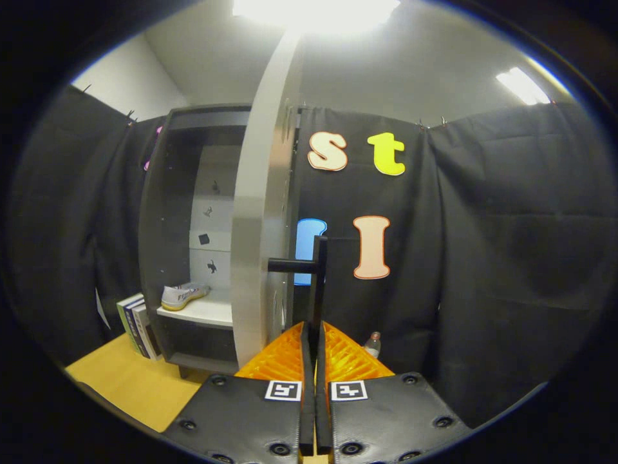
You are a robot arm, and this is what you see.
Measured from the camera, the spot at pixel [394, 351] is 34.0 inches away.
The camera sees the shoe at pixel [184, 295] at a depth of 19.7 inches.
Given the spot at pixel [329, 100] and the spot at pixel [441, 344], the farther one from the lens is the spot at pixel [329, 100].
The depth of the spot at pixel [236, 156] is 29.4 inches.
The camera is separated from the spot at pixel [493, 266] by 22.6 inches.
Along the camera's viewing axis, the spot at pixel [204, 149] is 28.4 inches out.
